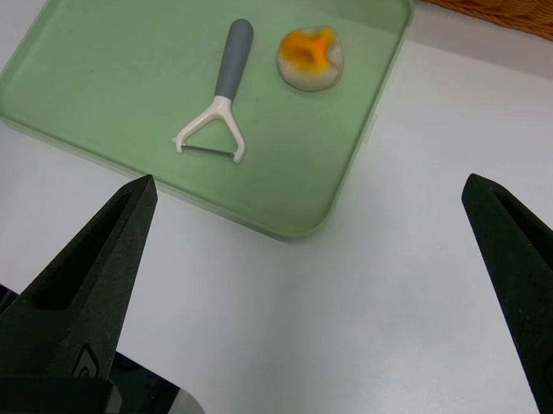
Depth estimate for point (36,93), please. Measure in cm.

About 42.4 cm from the camera.

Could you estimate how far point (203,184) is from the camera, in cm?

That's 36.8 cm.

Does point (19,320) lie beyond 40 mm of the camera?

yes

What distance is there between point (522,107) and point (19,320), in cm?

My estimate is 39.4 cm.

